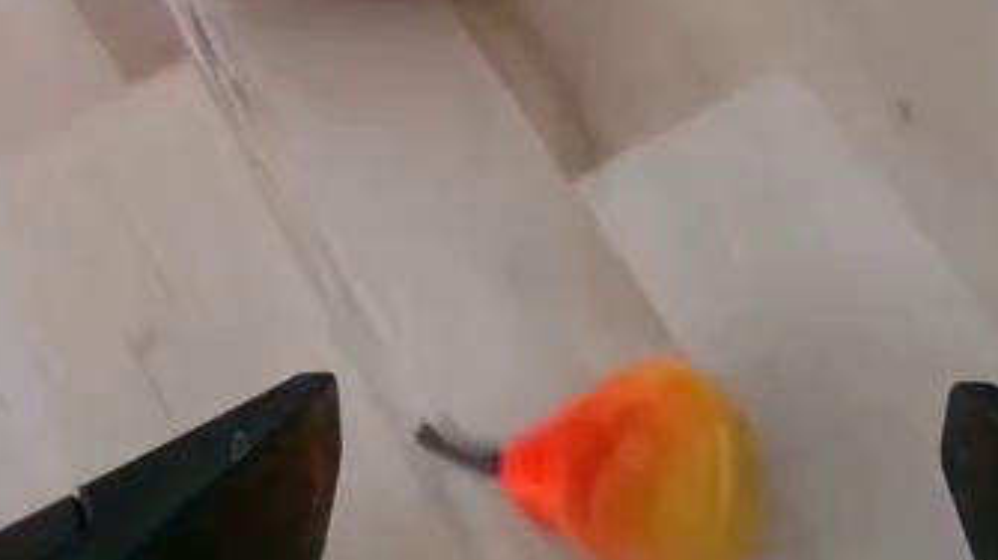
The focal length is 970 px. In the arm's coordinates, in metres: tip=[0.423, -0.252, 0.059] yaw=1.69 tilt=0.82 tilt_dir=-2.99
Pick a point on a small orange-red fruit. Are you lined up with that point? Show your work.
Small orange-red fruit: at (621, 469)
Going straight down, the gripper lands at: (639, 468)
Error right in the image ≈ -0.003 m
Error up in the image ≈ 0.000 m
Image right, in the arm's axes = (cos(yaw), sin(yaw)) = (cos(1.69), sin(1.69)) = (-0.119, 0.993)
Image up, in the arm's axes = (-sin(yaw), cos(yaw)) = (-0.993, -0.119)
Move = error right · image right + error up · image up = -0.003 · (-0.119, 0.993) + 0.000 · (-0.993, -0.119) = (0.000, -0.003) m
Goal = tip + move = (0.423, -0.252) + (0.000, -0.003) = (0.423, -0.255) m
Length of the move = √(0.000² + (-0.003)²) = 0.003 m
Lined up (within 0.02 m)? 0.003 < 0.02, so yes
